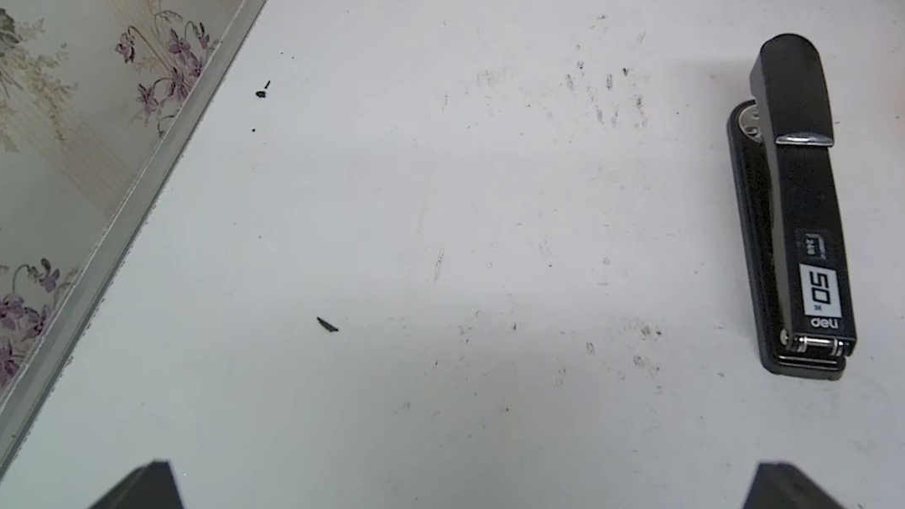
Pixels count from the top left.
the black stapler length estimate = 15 centimetres
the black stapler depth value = 26 centimetres
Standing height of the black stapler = 6 centimetres
